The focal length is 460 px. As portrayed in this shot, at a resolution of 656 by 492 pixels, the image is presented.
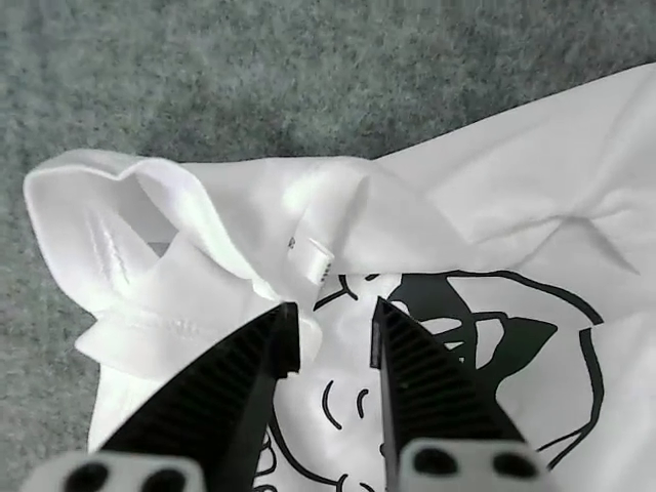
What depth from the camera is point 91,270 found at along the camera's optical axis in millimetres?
127

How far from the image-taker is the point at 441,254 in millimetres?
162

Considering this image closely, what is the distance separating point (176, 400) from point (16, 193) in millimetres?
119

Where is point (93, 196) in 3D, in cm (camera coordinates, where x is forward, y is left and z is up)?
(12.4, 5.9, 1.2)

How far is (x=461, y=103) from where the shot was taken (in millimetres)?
159

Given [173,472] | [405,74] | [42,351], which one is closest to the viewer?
[173,472]

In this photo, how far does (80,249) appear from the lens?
0.124 meters

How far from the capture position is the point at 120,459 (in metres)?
0.074

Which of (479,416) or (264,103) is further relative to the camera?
(264,103)

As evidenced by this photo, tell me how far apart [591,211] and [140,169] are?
0.143 m

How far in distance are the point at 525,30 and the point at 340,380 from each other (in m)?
0.137

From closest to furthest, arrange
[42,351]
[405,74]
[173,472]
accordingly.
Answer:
[173,472] → [405,74] → [42,351]

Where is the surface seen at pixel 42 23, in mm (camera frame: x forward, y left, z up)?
(151, 88, 70)

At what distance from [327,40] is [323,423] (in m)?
0.139

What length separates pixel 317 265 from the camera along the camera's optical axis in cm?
15.2

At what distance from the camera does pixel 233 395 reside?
3.73 inches

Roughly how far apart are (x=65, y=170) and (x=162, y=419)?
0.220 ft

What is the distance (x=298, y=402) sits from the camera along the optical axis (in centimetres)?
17.8

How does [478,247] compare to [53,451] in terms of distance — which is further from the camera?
[53,451]

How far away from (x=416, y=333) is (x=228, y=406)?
0.048 metres

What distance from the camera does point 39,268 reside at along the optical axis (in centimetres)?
17.4

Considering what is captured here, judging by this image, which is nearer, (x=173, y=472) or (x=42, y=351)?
(x=173, y=472)

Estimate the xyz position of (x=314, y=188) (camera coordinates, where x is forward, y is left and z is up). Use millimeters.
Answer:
(149, 0, 17)
